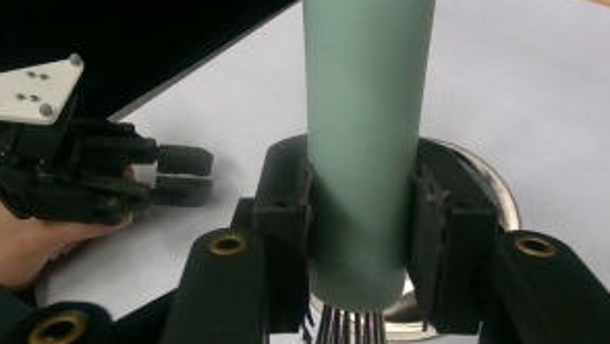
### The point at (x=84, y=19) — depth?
approx. 111.5cm

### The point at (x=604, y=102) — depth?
approx. 30.5cm

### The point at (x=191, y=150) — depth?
approx. 33.9cm

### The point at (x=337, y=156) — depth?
approx. 8.6cm

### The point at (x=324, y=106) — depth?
approx. 8.3cm

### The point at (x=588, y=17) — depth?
approx. 35.4cm

